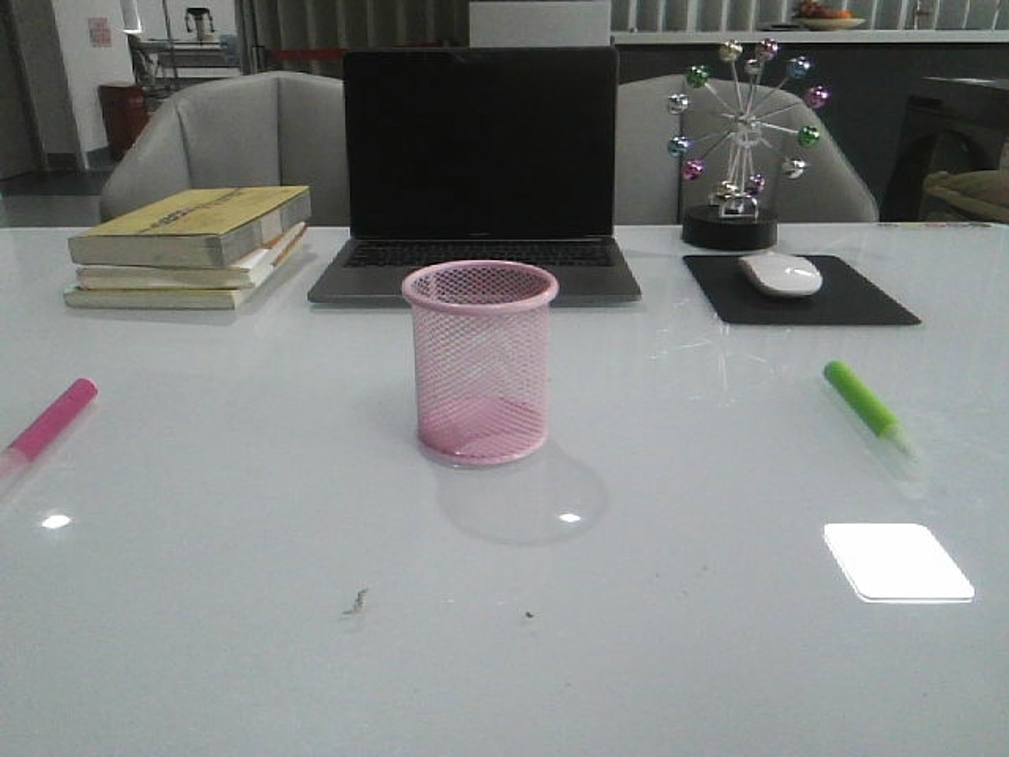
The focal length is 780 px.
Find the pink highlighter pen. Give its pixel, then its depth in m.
(81, 393), 0.511 m
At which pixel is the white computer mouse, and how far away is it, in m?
(771, 272), 0.706 m
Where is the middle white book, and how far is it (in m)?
(249, 270), 0.706 m
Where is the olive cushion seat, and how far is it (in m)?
(984, 193), 1.561 m
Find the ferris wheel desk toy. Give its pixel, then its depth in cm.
(729, 216), 87.7 cm
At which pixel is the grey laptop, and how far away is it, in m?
(489, 150), 0.864 m
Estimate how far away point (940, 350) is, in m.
0.60
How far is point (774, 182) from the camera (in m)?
1.09
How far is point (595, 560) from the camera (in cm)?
37.5
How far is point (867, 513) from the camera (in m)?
0.41
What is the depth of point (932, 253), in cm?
86.3
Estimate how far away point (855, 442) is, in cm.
47.6
